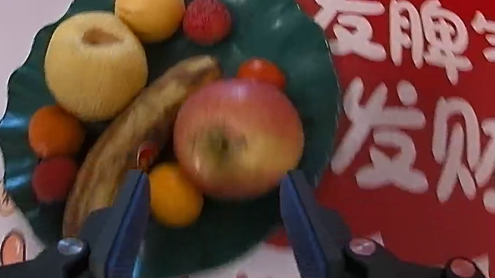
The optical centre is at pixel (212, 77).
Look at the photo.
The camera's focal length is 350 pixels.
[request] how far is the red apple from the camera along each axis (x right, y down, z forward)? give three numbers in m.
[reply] (0.010, 0.021, 0.164)
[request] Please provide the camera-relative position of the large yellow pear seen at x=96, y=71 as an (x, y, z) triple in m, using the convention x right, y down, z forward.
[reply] (-0.068, -0.009, 0.195)
